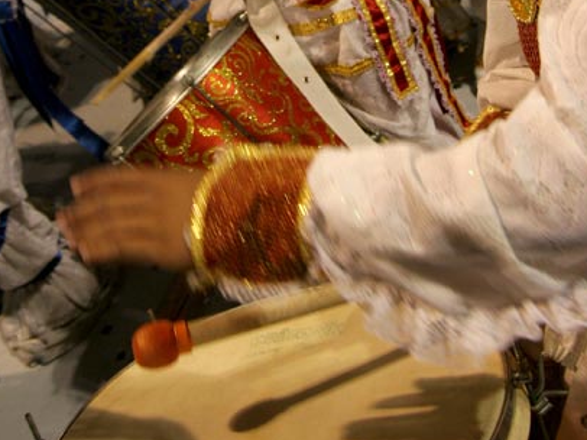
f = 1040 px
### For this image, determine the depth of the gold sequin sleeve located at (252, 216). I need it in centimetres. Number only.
97

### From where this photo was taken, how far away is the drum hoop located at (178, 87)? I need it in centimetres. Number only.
148

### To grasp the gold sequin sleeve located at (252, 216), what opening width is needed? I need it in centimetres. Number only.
10

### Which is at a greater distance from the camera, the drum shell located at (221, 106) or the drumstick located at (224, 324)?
drum shell

